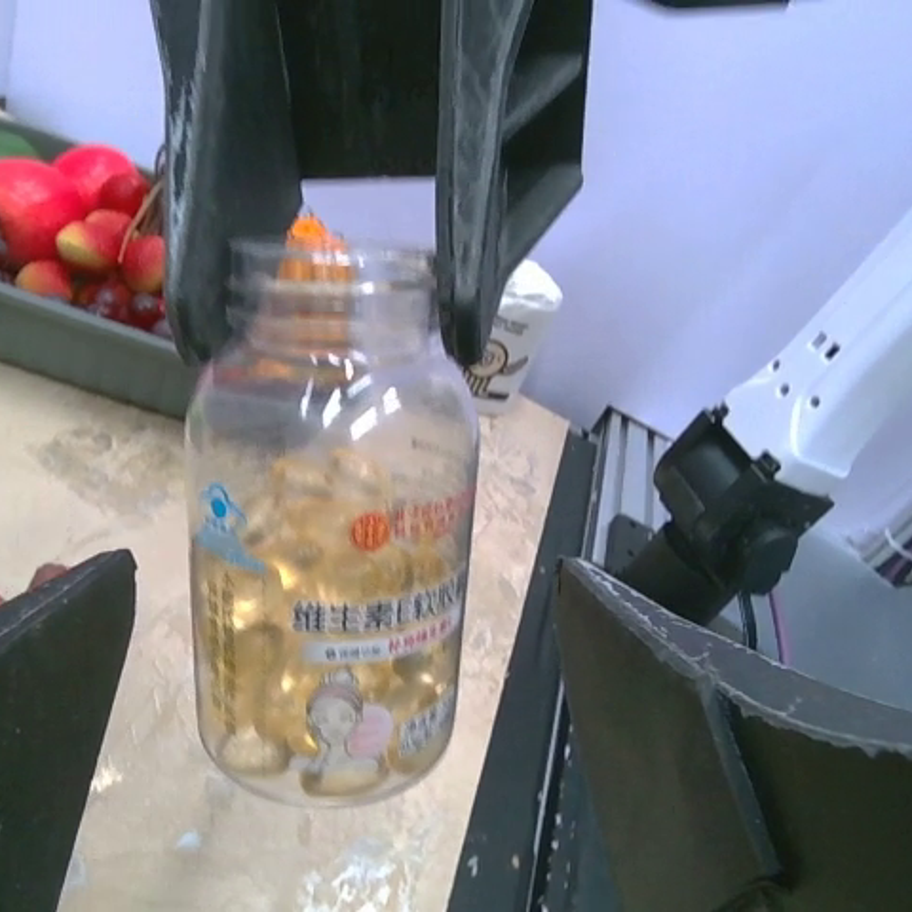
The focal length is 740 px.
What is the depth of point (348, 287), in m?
0.107
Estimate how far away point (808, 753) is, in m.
0.062
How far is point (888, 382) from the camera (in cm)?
37.0
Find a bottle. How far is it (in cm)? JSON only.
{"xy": [335, 432], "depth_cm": 10.9}
